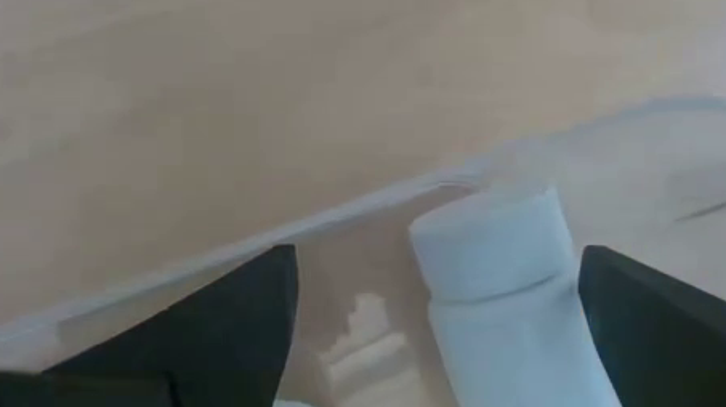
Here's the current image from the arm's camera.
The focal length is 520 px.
Operator: Would a small pan to the left move the white cap located at (492, 242) closer to the edge of the picture?
Robot: yes
Operator: If you had to point to where the white cap located at (492, 242) is, would you point right or left of centre?
Robot: right
